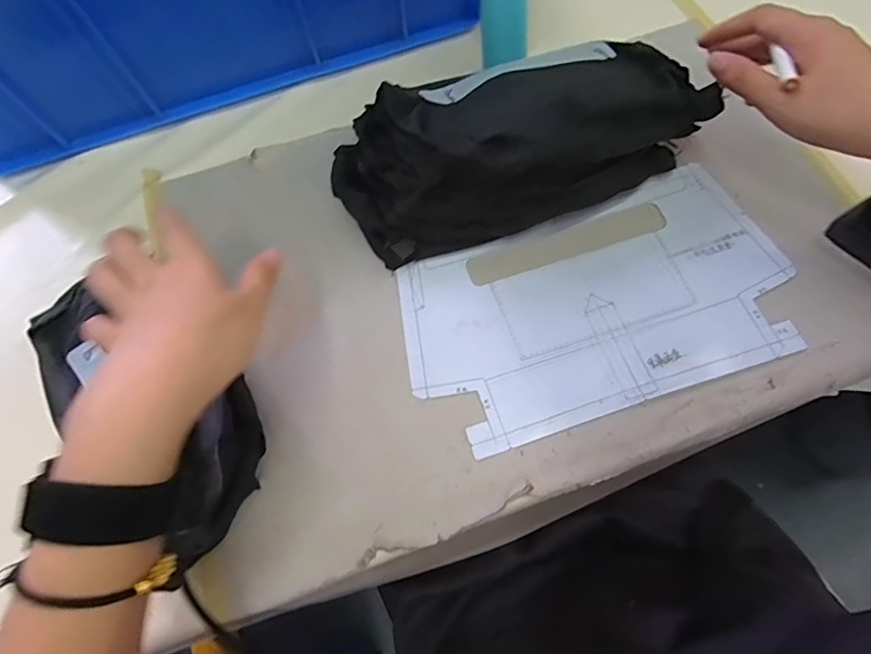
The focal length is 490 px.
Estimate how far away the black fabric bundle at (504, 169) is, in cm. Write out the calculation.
Edge pixels: (332, 191), (717, 82)
Real size ≈ 31.3 cm
Apparent size = √((717 − 332)² + (191 − 82)²) = 400 px
Distance from the camera = focal length × real size / apparent size = 490 × 31.3 / 400 = 38.3 cm
